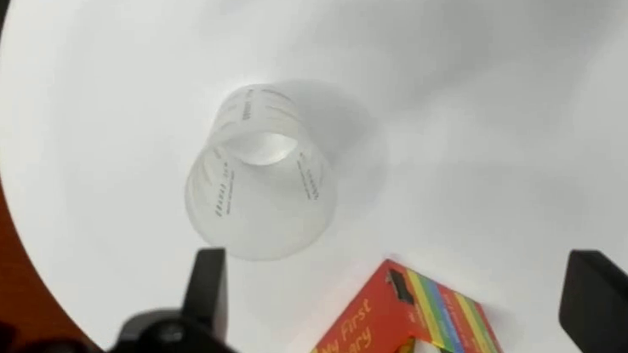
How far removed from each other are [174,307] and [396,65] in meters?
0.304

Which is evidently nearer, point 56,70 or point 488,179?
point 56,70

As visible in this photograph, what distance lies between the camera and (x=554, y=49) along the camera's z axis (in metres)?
0.471

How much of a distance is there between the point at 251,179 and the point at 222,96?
66 millimetres

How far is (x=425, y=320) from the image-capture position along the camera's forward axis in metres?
0.491

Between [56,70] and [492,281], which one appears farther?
[492,281]

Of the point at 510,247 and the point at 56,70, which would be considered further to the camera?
the point at 510,247

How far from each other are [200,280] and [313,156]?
0.949 feet

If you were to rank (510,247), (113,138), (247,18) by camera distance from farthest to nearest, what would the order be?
(510,247)
(113,138)
(247,18)

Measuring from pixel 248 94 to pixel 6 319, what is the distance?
1411 millimetres

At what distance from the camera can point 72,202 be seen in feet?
1.652

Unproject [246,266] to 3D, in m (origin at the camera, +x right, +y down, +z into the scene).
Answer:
(-0.060, 0.080, 0.547)

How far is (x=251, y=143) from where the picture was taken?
0.490m

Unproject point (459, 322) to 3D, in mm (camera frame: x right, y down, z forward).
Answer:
(120, 122, 523)

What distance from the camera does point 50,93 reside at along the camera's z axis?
0.457m

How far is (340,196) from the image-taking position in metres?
0.517

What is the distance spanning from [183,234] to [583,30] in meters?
0.346

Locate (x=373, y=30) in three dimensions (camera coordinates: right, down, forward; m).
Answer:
(0.042, -0.104, 0.454)

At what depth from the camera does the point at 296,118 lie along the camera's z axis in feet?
1.403

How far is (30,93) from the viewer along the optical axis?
0.456 metres

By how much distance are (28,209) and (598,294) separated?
46.7cm

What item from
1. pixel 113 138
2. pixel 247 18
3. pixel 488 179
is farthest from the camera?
pixel 488 179

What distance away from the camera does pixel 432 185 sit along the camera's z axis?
51.7 centimetres
